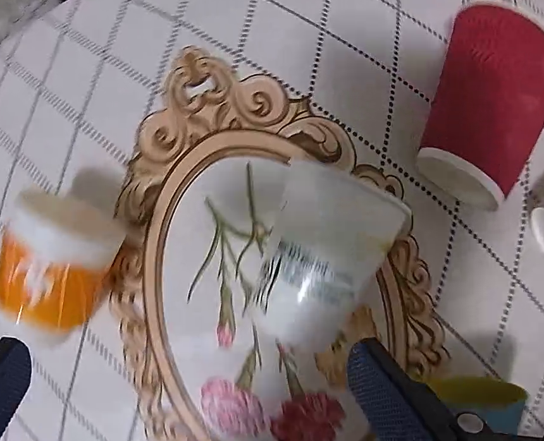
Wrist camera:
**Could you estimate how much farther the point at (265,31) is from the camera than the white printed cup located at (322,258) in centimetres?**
9

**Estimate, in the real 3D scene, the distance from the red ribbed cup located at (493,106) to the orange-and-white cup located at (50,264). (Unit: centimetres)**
26

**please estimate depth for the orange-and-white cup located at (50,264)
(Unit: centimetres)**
18

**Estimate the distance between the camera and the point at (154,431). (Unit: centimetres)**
23

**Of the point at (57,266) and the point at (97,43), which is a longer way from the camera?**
point at (97,43)

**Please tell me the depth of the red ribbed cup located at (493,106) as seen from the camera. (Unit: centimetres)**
18

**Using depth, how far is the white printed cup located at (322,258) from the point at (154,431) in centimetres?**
17

